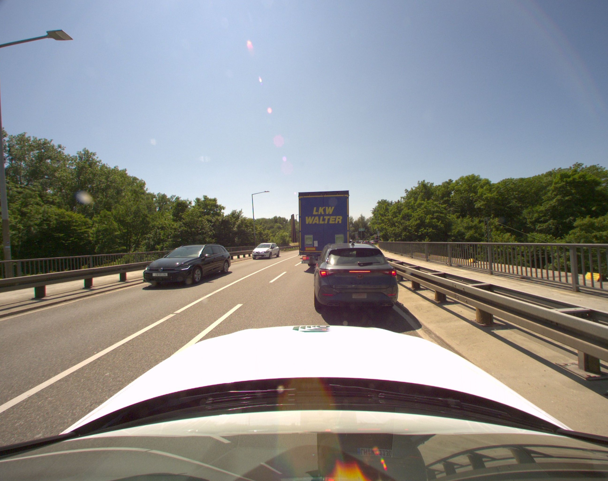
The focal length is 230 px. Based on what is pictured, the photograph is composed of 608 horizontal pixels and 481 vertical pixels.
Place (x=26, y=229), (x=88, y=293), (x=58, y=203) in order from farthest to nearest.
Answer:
(x=58, y=203), (x=26, y=229), (x=88, y=293)

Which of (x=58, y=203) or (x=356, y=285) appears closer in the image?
(x=356, y=285)

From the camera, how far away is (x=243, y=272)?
11.7 metres

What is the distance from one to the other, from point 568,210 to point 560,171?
19.4 meters

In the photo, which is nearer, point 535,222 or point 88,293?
point 88,293

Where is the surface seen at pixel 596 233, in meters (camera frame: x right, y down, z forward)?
(40.20, -0.81, 31.77)

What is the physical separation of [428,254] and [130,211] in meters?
45.3

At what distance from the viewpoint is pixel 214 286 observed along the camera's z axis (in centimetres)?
793

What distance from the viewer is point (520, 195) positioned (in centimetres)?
5548

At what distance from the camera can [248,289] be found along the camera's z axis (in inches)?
285

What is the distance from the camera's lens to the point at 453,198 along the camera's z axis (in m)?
56.9

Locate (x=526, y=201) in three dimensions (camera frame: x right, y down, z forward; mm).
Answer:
(53367, -9008, 55706)

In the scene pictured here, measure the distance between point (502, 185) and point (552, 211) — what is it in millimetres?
12483

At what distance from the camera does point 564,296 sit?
4.49 m

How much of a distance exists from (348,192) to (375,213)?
51117mm

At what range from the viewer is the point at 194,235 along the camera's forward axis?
3175 centimetres

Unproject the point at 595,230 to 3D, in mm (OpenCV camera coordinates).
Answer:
(40568, -1128, 32081)

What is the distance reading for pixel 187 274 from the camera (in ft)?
27.2

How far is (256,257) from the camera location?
21.6 metres

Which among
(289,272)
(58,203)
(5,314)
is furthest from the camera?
(58,203)

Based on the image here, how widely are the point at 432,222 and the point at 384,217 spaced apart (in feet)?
36.4

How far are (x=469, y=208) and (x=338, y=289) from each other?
7391cm

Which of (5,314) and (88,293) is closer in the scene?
(5,314)
